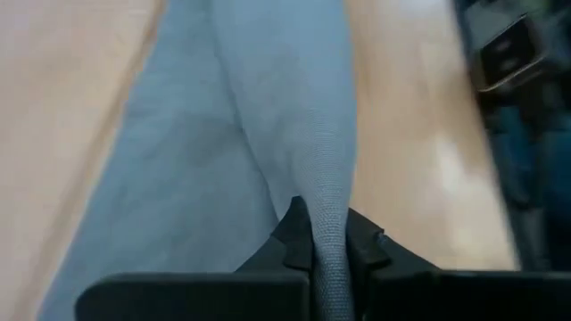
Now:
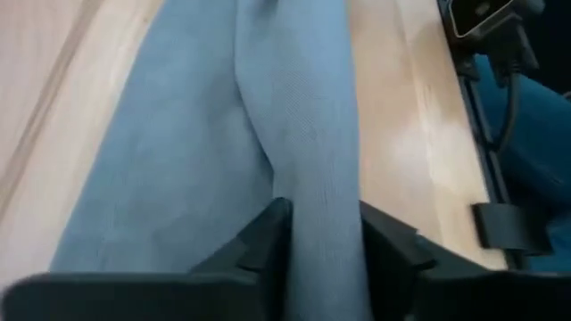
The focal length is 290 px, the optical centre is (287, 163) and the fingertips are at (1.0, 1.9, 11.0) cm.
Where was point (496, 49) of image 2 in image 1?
[524, 106]
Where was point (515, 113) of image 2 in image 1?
[545, 172]
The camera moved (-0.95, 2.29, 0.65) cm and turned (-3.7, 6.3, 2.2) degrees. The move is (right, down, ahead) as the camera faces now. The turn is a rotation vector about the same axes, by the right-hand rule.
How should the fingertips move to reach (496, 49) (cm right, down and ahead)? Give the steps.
Match in image 1: (524, 106)
Lens distortion: small
Corrected for the turn = (524, 106) rotated by (3.7, -6.3, -2.2) degrees = (476, 84)
Shift in y = 84 - 49 = 35 px
Pixels from centre = 84 - 163 = -79 px
Depth = (focal length * move down - pixels from centre * move ahead) / shift = (290 * 2.29 - (-79) * 0.65) / 35 = (664.1 - (-51.35)) / 35 = 715.45 / 35 = 20.4 cm
Right of the camera: about 14.9 cm
Down from the camera: about -8.2 cm
From the fingertips = (right, down, depth) - fingertips = (14.9, -8.2, 20.4) - (1.0, 1.9, 11.0) = (13.9, -10.1, 9.4) cm
Would the fingertips close on that exact spot? no
